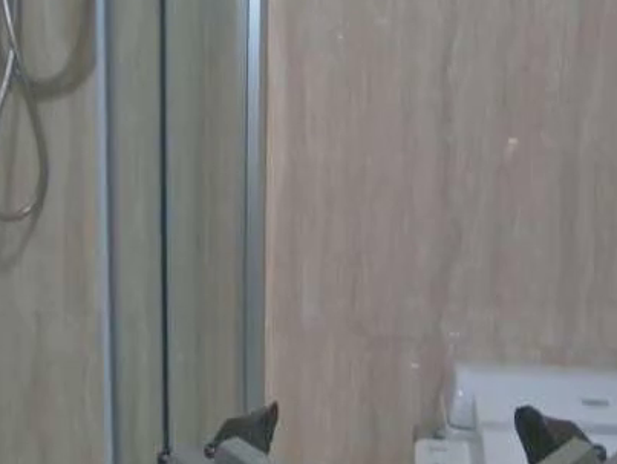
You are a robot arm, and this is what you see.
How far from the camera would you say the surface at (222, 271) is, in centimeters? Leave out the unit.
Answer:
95.8
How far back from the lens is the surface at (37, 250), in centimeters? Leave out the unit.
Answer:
111.3
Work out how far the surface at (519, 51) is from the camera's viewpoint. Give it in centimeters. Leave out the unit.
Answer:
94.0
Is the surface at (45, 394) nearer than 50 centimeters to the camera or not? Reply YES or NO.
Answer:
NO.
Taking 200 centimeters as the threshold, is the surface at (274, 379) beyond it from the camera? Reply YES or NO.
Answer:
NO.
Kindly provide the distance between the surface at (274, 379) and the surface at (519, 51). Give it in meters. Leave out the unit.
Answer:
0.707
